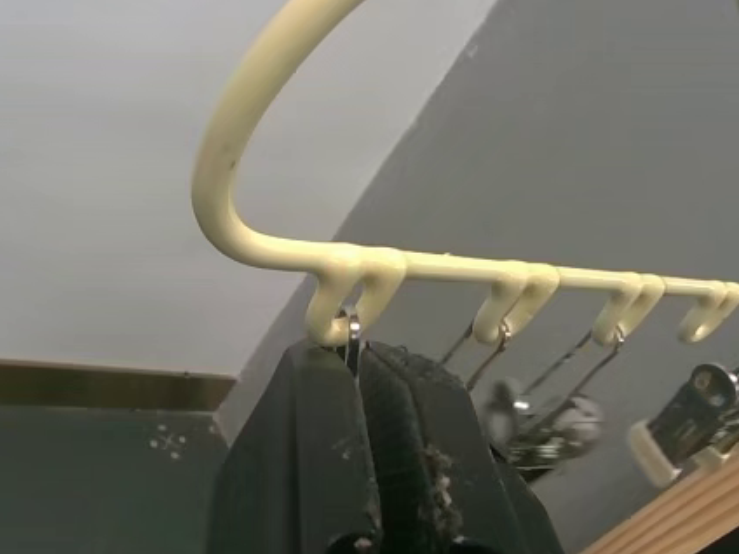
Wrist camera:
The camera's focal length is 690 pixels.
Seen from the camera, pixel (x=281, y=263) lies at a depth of 10 centimetres.
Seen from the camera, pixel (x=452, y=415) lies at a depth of 8 centimetres.
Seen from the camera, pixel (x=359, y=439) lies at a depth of 7 centimetres.
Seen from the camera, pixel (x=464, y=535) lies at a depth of 6 centimetres.
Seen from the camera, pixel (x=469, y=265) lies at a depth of 11 centimetres.
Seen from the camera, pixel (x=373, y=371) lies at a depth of 8 centimetres.
